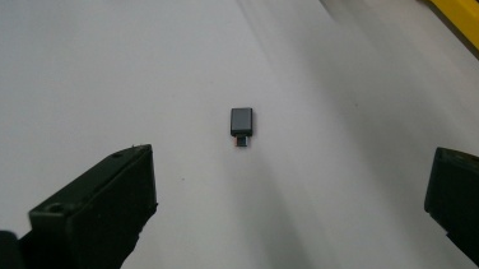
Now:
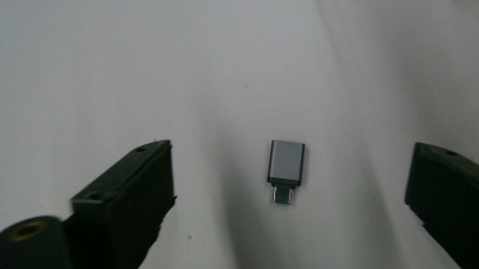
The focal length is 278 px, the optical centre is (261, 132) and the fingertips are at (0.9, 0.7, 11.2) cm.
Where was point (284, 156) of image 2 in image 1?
[240, 117]
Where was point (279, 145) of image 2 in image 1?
[236, 111]
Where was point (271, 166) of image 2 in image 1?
[232, 124]
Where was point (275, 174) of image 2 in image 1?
[235, 128]
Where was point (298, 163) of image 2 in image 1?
[249, 119]
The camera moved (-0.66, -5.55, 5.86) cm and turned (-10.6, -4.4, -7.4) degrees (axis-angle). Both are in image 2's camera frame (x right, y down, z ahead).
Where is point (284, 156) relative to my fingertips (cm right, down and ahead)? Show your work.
In image 1: (240, 117)
Lens distortion: small
Corrected for the turn = (240, 117) rotated by (10.6, 4.4, 7.4) degrees = (267, 63)
Disparity in y = 63 − 156 = -93 px
Pixels from centre = 63 − 132 = -69 px
Depth = (focal length × move down − pixels from centre × move ahead) ÷ disparity = (278 × (-5.55) − (-69) × 5.86) ÷ (-93) = (-1542.9 − (-404.34)) ÷ (-93) = -1138.56 ÷ (-93) = 12.2 cm
Right of the camera = (x − centre x) × depth ÷ focal length = (284 − 261) × 12.2 ÷ 278 = 1.0 cm
Down from the camera = (y − centre y) × depth ÷ focal length = (156 − 132) × 12.2 ÷ 278 = 1.1 cm
Offset = (right, down, depth) − fingertips = (1.0, 1.1, 12.2) − (0.9, 0.7, 11.2) = (0.1, 0.4, 1.0) cm
Is that point where the fingertips would close? maybe
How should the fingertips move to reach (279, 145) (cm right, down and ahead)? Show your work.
In image 1: (236, 111)
Lens distortion: small
Corrected for the turn = (236, 111) rotated by (10.6, 4.4, 7.4) degrees = (263, 56)
Disparity in y = 56 − 145 = -89 px
Pixels from centre = 56 − 132 = -76 px
Depth = (focal length × move down − pixels from centre × move ahead) ÷ disparity = (278 × (-5.55) − (-76) × 5.86) ÷ (-89) = (-1542.9 − (-445.36)) ÷ (-89) = -1097.54 ÷ (-89) = 12.3 cm
Right of the camera = (x − centre x) × depth ÷ focal length = (279 − 261) × 12.3 ÷ 278 = 0.8 cm
Down from the camera = (y − centre y) × depth ÷ focal length = (145 − 132) × 12.3 ÷ 278 = 0.6 cm
Offset = (right, down, depth) − fingertips = (0.8, 0.6, 12.3) − (0.9, 0.7, 11.2) = (-0.1, -0.1, 1.1) cm
Is that point where the fingertips would close? maybe
